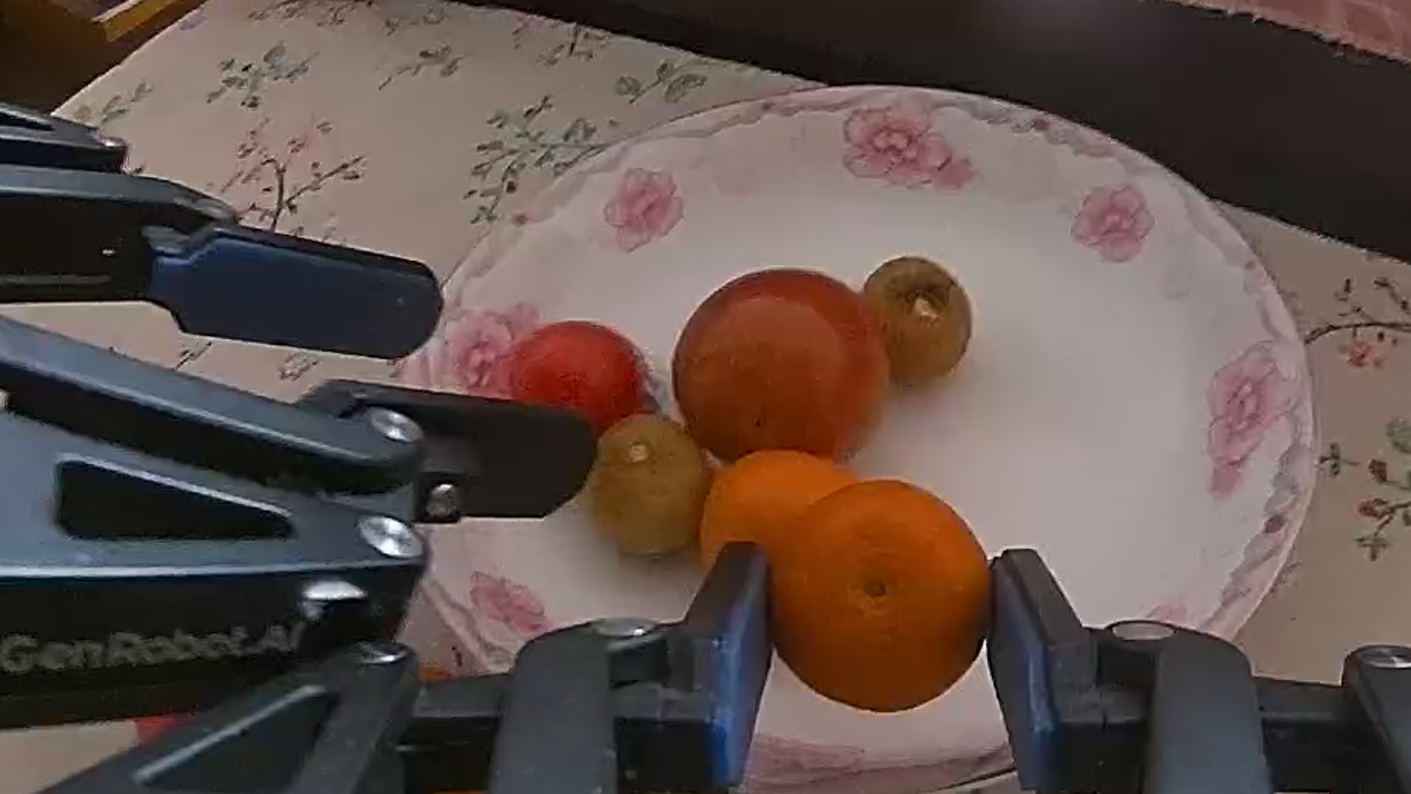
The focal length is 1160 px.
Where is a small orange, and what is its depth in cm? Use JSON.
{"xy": [877, 583], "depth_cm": 13.3}
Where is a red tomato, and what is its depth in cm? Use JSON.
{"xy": [576, 367], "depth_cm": 22.7}
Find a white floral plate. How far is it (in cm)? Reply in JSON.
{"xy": [1125, 417], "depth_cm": 23.7}
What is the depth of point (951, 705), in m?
0.19
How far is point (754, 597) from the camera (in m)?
0.12
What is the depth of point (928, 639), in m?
0.13
